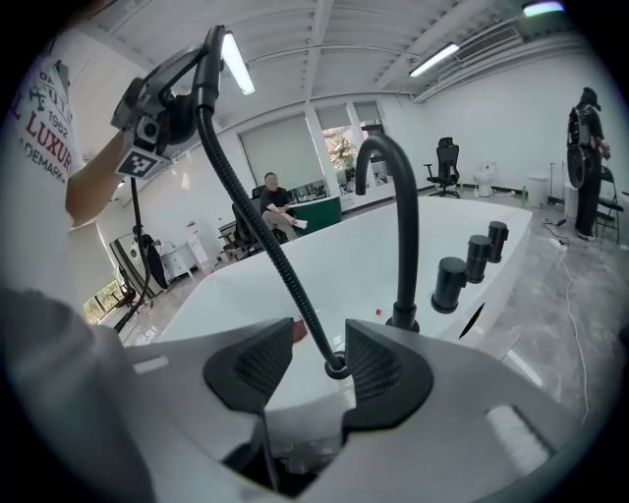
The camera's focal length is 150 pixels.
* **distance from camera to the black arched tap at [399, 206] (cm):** 15
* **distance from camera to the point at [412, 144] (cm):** 299
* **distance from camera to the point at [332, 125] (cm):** 282
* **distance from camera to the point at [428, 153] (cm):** 307
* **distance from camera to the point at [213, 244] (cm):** 322
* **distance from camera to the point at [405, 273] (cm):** 16
